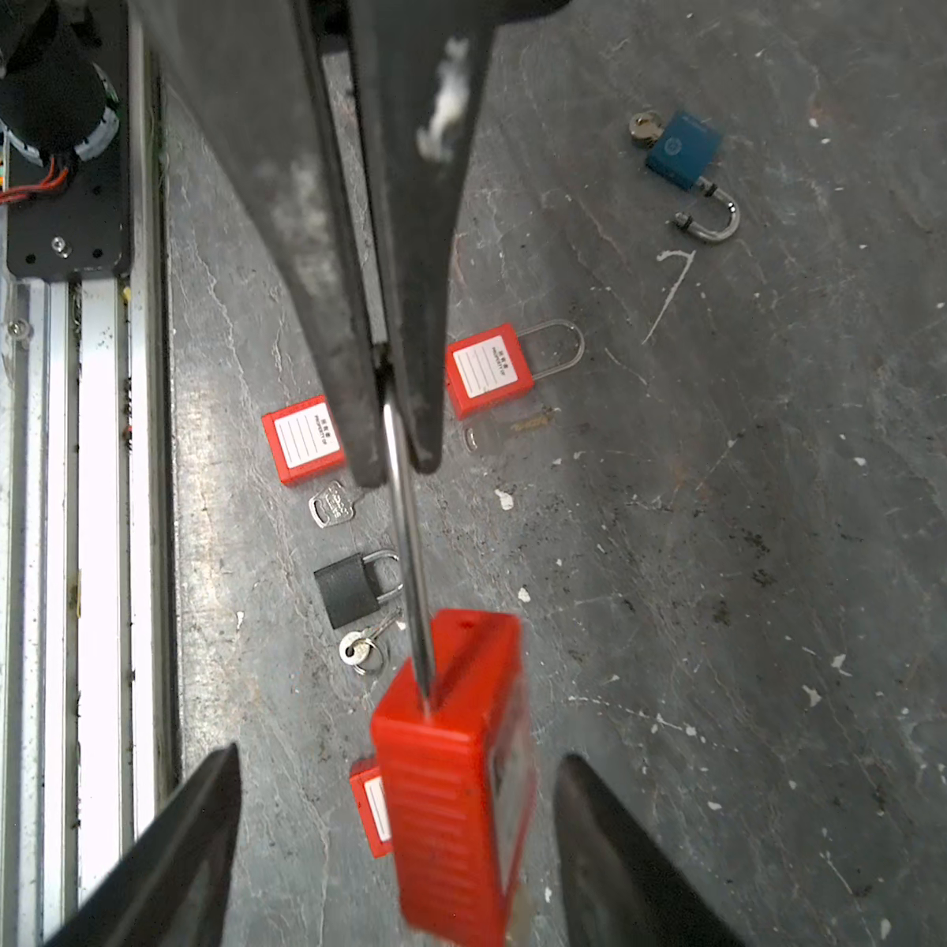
Operator: is the claw on the right of the blue padlock @ (683,148)?
1. Yes
2. No
Robot: 2
Operator: Down or up in the picture: which way must the black padlock @ (349,586) go to end up at the blue padlock @ (683,148)?
1. down
2. up
Robot: 2
Operator: Determine whether the gripper lies to the right or left of the silver key @ (329,507) in image coordinates.
1. right
2. left
Robot: 1
